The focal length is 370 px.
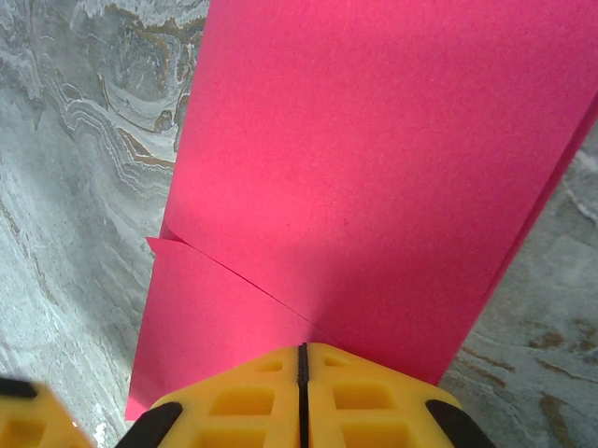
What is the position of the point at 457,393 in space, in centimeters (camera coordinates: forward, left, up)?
(7.5, -3.3, -3.5)

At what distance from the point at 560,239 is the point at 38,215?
8.74 inches

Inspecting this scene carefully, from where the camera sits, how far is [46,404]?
11.1 centimetres

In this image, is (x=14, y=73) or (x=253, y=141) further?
(x=14, y=73)

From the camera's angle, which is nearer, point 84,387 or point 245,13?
point 245,13

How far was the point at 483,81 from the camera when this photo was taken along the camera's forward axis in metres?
0.063

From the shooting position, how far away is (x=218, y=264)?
0.365ft

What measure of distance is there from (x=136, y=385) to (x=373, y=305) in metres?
0.116

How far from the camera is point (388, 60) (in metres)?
0.072

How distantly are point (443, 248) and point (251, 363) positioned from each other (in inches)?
1.85

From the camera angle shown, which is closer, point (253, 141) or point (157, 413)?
point (157, 413)

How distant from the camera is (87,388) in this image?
0.589 ft

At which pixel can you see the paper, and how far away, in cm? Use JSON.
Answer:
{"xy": [374, 159], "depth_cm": 7.7}

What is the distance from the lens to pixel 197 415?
2.36 inches

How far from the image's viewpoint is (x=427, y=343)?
7.6 cm

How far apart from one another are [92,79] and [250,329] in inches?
4.57

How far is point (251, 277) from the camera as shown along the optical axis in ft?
0.338

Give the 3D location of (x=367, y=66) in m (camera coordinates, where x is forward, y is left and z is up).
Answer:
(0.075, -0.014, 0.032)
